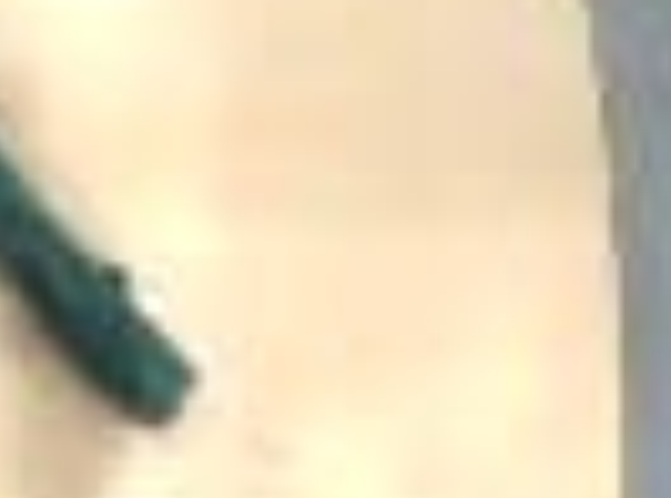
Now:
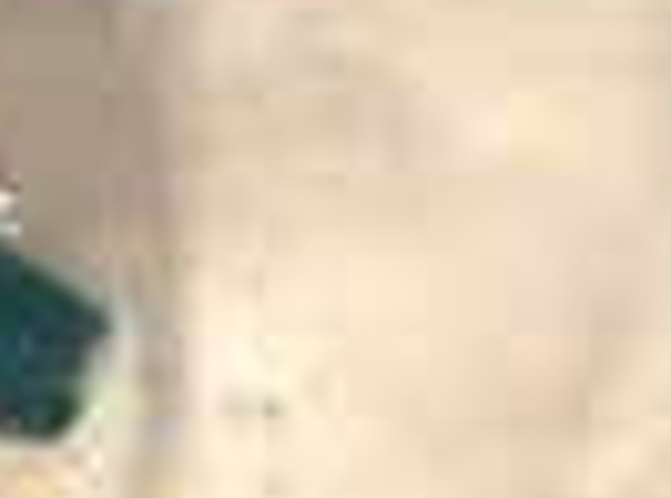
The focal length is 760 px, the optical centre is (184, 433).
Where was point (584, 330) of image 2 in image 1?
[451, 454]
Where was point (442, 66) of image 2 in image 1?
[382, 291]
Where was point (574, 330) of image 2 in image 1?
[444, 453]
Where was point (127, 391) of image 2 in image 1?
[183, 429]
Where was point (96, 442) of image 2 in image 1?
[161, 452]
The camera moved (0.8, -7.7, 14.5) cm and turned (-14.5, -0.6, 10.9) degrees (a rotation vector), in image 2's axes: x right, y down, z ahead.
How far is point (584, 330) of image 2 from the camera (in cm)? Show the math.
Same point in image 1: (451, 454)
Lens distortion: too large to triangulate
Estimated depth ≈ 21.2 cm
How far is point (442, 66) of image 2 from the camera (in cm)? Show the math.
Same point in image 1: (382, 291)
Lens distortion: too large to triangulate
Estimated depth ≈ 18.5 cm
